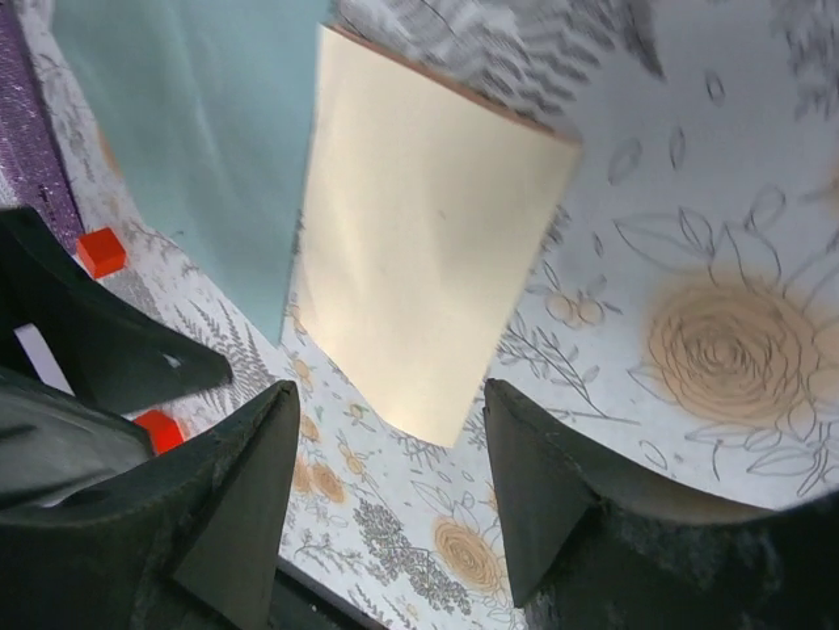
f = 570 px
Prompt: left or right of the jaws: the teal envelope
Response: Left.

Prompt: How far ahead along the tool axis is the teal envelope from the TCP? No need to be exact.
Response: 7 inches.

